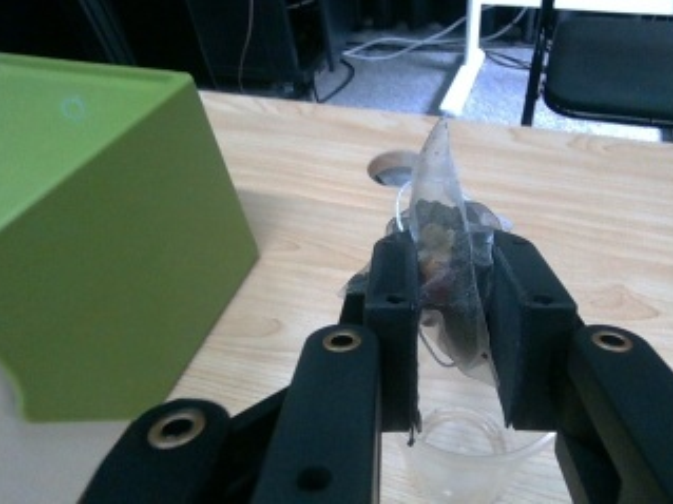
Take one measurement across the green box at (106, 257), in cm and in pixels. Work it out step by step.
Physical size ≈ 17.1 cm
Edges: (106, 66), (106, 418)
Size in pixels = 418 - 66 = 352 px
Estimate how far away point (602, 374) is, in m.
0.064
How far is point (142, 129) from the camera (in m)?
0.196
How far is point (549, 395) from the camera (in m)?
0.081
